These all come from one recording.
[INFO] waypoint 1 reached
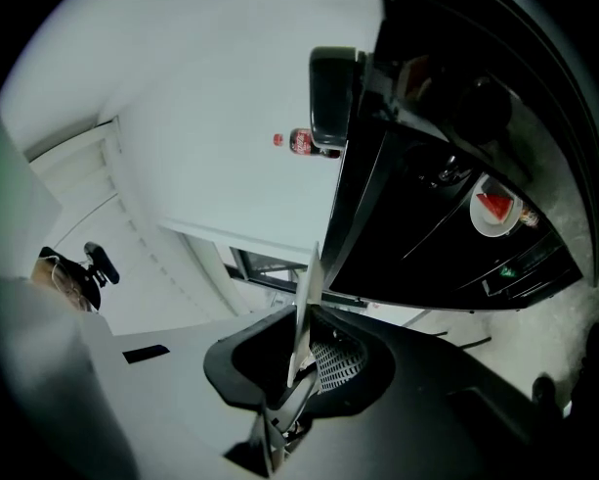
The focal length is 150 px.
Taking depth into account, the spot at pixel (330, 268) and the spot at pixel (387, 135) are 17.4 cm apart.
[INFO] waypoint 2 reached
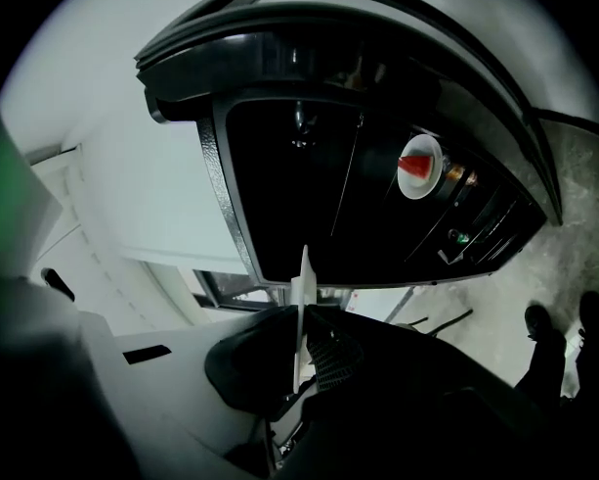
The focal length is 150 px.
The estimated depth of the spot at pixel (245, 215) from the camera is 18.9 cm.
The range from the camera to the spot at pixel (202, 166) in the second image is 52.0 cm.
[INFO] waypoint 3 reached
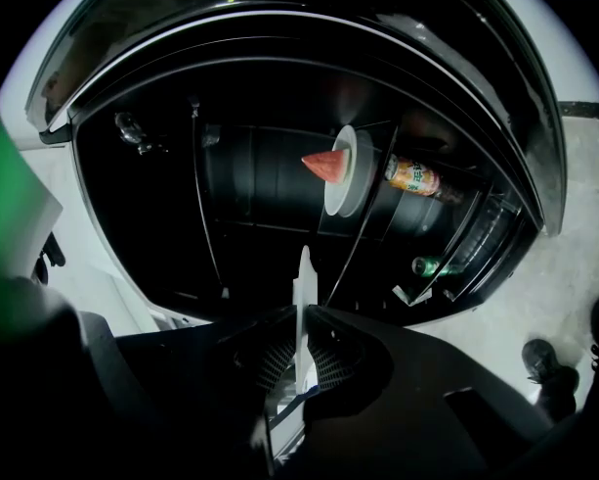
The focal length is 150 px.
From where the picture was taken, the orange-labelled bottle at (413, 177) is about 21.7 cm away.
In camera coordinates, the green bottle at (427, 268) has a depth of 32.4 cm.
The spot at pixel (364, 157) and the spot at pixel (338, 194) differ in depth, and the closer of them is the spot at pixel (364, 157).
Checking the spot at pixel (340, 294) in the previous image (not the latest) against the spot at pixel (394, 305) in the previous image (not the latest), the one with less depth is the spot at pixel (394, 305) in the previous image (not the latest).
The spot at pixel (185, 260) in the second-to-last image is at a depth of 79.5 cm.
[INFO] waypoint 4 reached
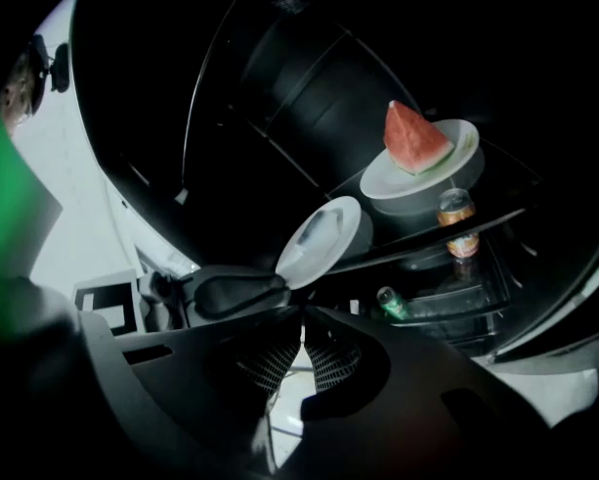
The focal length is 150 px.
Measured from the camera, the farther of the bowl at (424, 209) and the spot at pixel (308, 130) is the spot at pixel (308, 130).
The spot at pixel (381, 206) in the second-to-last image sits 39.6 cm from the camera.
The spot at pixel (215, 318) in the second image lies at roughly 170.3 cm from the camera.
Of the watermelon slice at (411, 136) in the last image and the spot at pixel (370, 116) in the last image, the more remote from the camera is the spot at pixel (370, 116) in the last image.
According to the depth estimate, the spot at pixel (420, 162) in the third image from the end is 22.0 cm from the camera.
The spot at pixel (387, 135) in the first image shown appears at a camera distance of 5.8 cm.
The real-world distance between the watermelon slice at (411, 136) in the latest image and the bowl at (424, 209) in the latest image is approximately 6.7 cm.
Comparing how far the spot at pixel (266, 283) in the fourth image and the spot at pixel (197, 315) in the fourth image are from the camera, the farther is the spot at pixel (266, 283) in the fourth image.
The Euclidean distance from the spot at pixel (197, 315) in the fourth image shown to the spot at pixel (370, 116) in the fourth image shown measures 37.6 cm.
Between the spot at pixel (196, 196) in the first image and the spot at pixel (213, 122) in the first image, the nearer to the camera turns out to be the spot at pixel (213, 122) in the first image.
